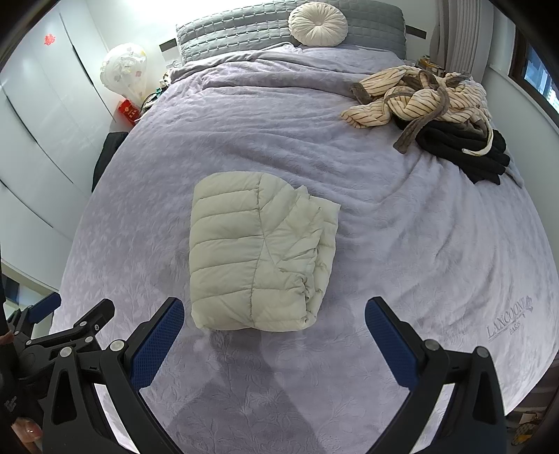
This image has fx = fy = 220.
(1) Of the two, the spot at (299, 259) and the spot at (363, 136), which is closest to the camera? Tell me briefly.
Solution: Looks like the spot at (299, 259).
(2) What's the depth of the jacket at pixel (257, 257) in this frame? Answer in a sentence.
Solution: It's 30.1 cm away.
